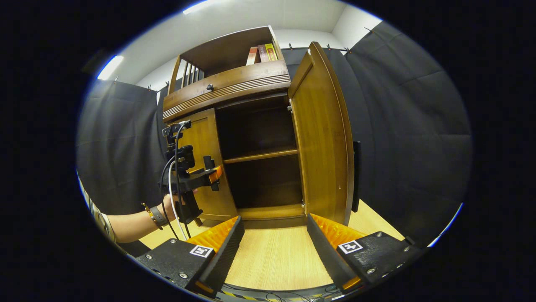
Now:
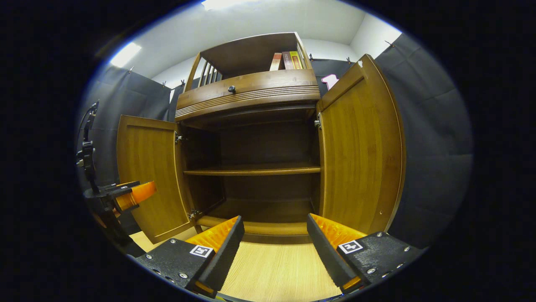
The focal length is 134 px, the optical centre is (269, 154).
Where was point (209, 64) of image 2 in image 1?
[190, 64]
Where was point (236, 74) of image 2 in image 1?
[216, 71]
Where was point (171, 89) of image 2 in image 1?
[156, 92]
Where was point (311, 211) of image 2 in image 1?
[300, 193]
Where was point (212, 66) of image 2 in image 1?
[193, 66]
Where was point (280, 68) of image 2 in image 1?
[256, 61]
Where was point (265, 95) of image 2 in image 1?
[241, 89]
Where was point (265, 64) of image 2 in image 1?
[243, 59]
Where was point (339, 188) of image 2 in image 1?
[312, 167]
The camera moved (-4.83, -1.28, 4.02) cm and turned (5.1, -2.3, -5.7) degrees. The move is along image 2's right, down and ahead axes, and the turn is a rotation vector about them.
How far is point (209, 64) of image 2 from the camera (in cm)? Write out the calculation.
Same point in image 1: (190, 64)
Lens distortion: too large to triangulate
Depth by eye ≈ 66.4 cm
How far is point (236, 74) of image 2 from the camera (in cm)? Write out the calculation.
Same point in image 1: (216, 71)
Lens distortion: too large to triangulate
Depth by eye ≈ 84.9 cm
